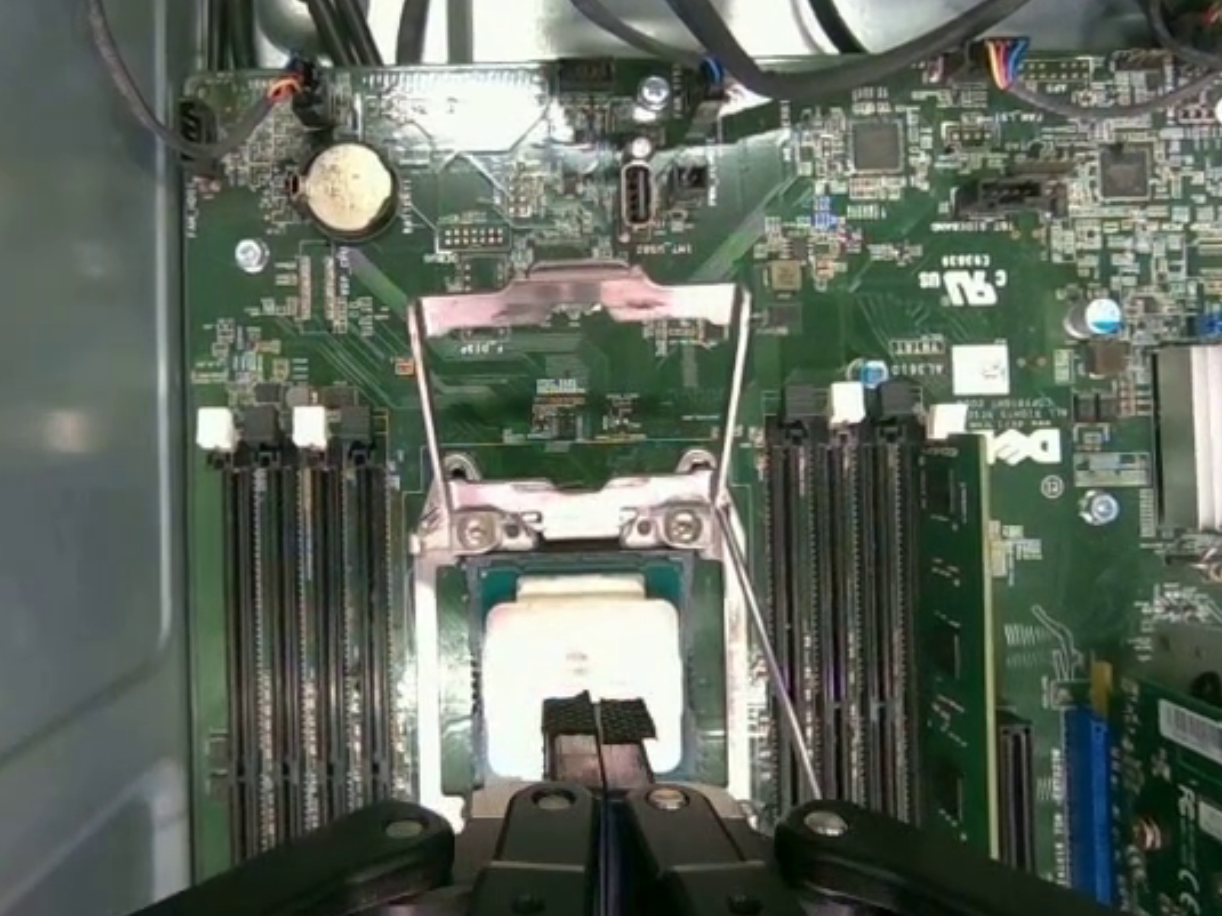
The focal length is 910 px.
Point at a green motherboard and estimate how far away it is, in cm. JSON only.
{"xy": [944, 277], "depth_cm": 21.1}
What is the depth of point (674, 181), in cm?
20.4
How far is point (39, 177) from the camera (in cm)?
15.5
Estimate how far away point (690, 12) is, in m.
0.171
